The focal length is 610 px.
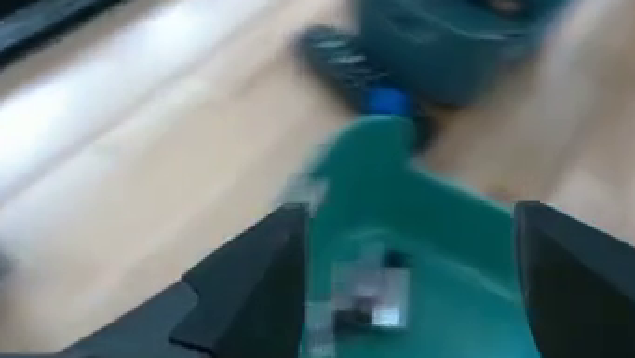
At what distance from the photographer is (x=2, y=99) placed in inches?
16.51

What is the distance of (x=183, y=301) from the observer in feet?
0.23

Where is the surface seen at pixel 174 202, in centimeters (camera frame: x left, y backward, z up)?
(8.6, -37.9, -1.3)

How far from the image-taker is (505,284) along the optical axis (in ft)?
1.16

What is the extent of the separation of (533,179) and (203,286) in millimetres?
377

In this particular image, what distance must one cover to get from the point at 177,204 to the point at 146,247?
3.4 cm

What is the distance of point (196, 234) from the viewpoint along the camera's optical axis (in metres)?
0.37

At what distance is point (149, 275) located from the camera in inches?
13.66

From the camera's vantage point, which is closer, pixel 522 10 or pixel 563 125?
pixel 563 125

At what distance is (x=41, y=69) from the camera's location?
440mm

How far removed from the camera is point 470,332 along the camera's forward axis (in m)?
0.34

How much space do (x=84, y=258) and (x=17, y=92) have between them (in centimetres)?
14.9

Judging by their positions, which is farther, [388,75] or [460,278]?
[388,75]

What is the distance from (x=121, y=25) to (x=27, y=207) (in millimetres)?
178

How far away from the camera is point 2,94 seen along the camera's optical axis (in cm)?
42.3

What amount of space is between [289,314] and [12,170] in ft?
1.14

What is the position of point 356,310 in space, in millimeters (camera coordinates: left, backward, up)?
(-22, -332, -70)

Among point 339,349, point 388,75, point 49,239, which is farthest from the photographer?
point 388,75

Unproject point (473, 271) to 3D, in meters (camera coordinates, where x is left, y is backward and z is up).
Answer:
(-0.094, -0.359, -0.055)

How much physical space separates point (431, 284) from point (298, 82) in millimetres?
187

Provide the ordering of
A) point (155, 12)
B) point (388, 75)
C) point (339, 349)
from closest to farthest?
1. point (339, 349)
2. point (388, 75)
3. point (155, 12)

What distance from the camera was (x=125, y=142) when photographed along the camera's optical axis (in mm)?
405

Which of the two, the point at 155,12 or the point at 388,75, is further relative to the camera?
the point at 155,12
